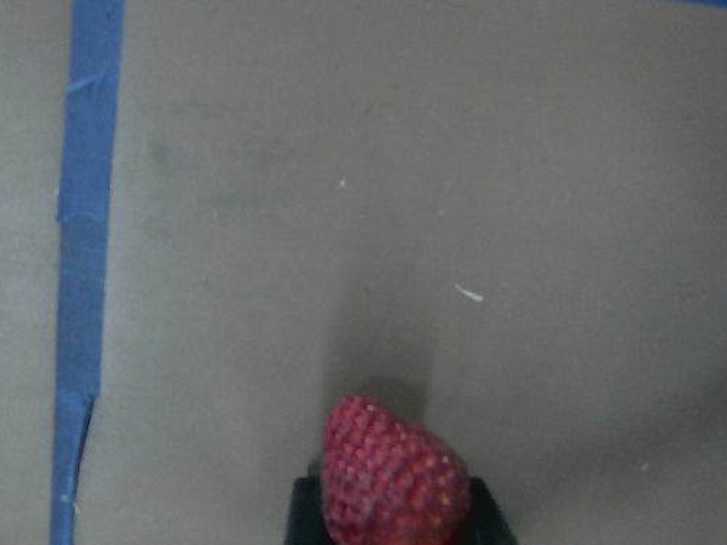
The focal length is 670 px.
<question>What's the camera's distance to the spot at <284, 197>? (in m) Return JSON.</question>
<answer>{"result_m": 0.143}</answer>
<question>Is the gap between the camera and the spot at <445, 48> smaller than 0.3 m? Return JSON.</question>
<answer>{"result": true}</answer>
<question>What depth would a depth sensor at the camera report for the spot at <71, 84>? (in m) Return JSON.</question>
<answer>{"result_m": 0.136}</answer>
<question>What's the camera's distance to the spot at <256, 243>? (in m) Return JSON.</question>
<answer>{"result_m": 0.145}</answer>
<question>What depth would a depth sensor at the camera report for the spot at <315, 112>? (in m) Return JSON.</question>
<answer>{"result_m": 0.138}</answer>
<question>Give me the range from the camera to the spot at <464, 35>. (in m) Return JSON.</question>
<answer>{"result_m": 0.135}</answer>
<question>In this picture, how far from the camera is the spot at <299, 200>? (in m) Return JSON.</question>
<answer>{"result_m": 0.143}</answer>
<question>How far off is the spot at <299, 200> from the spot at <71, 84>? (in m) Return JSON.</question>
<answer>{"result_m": 0.052}</answer>
